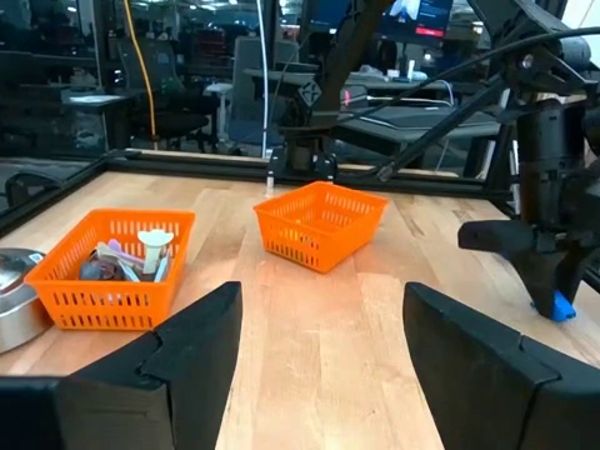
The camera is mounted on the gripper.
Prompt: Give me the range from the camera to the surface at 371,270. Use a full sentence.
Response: The estimated depth of the surface at 371,270 from the camera is 0.487 m.

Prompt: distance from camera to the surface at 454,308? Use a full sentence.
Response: The image puts the surface at 454,308 at a depth of 0.089 m.

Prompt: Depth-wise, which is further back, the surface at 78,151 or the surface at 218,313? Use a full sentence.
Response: From the camera's viewpoint, the farther of the surface at 78,151 and the surface at 218,313 is the surface at 78,151.

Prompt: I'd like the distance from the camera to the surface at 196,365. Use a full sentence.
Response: Seen from the camera, the surface at 196,365 lies at a depth of 0.069 m.

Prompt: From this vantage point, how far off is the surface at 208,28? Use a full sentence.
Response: The scene depth at the surface at 208,28 is 3.072 m.

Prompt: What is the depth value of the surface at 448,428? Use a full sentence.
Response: The depth of the surface at 448,428 is 0.083 m.

